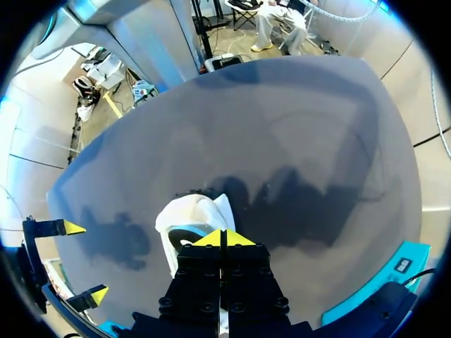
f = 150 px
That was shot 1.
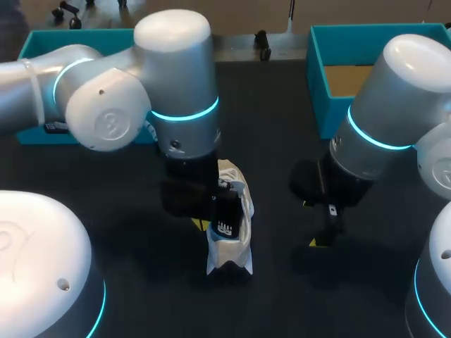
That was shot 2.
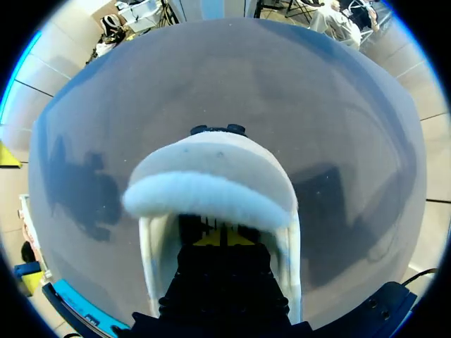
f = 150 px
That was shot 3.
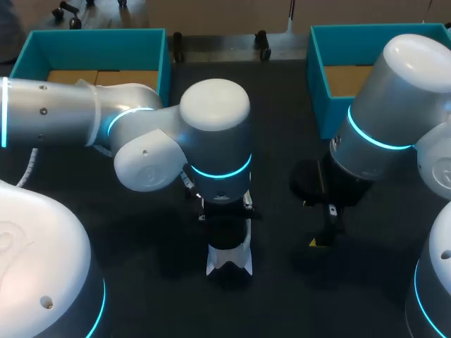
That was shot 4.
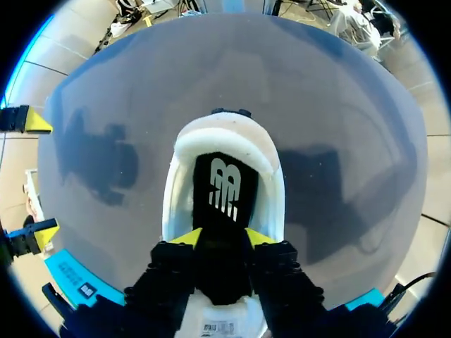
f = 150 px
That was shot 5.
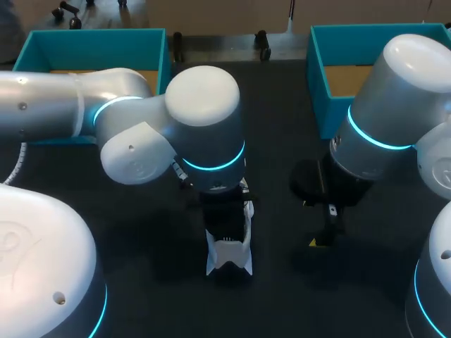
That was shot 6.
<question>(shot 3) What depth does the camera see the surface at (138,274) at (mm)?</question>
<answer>Around 148 mm.</answer>
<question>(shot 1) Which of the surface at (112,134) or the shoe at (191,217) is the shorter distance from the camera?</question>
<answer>The shoe at (191,217).</answer>
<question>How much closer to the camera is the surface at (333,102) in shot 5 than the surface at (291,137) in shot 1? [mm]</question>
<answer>89 mm.</answer>
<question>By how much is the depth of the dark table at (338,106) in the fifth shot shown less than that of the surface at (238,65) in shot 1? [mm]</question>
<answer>128 mm.</answer>
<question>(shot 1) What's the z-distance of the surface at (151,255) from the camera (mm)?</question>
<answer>Around 241 mm.</answer>
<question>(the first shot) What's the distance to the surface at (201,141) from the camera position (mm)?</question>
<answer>Around 263 mm.</answer>
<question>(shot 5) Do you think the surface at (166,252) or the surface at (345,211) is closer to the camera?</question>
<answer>The surface at (166,252).</answer>
